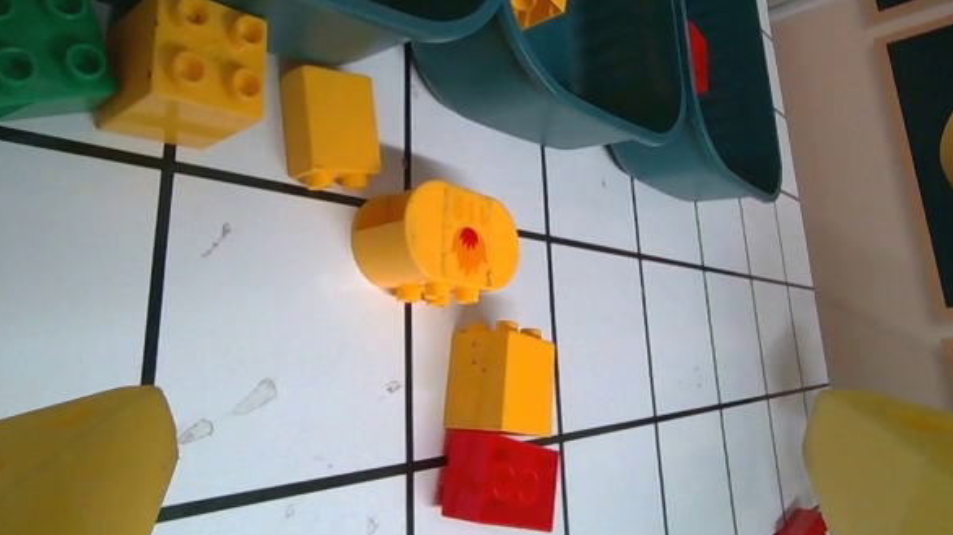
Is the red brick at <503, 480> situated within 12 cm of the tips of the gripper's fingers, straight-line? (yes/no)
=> no
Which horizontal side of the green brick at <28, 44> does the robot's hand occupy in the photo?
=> right
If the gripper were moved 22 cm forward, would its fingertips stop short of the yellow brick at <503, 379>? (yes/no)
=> no
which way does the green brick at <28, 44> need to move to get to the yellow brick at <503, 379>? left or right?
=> right
